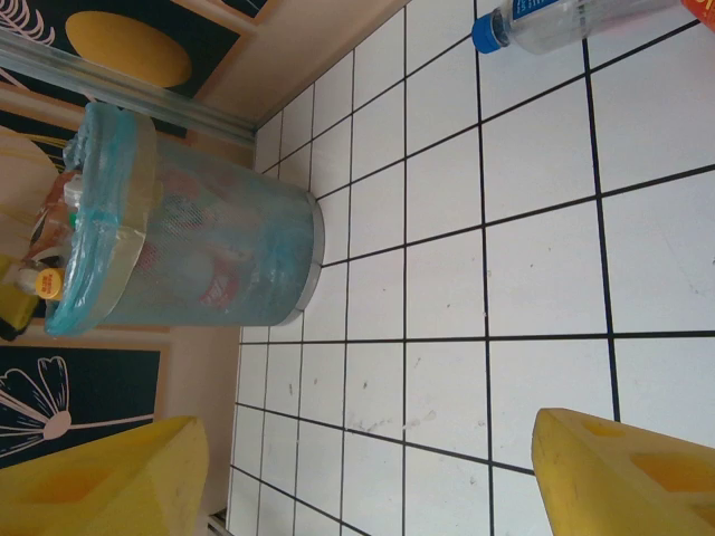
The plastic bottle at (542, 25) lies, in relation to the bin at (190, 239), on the right side of it in the image.
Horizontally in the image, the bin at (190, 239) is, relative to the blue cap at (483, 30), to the left.
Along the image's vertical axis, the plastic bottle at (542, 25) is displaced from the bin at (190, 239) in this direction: up.
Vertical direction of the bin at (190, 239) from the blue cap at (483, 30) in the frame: down
